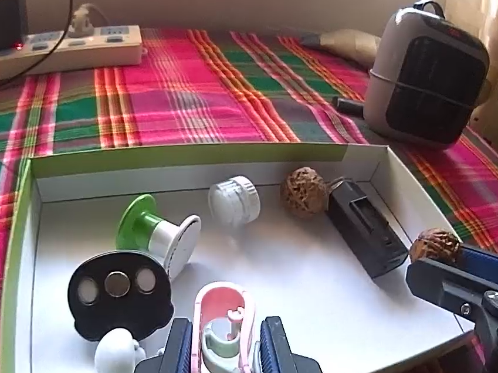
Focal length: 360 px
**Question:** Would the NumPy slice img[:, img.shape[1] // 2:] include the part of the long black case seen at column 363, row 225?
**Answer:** Yes

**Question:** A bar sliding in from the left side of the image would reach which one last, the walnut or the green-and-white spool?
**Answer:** The walnut

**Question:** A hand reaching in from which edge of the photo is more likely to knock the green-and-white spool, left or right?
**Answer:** Left

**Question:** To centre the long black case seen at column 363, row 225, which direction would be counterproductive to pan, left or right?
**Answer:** Left

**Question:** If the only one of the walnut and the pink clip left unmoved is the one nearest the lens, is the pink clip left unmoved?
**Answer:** Yes

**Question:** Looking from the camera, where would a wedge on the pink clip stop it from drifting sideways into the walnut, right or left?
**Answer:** Right

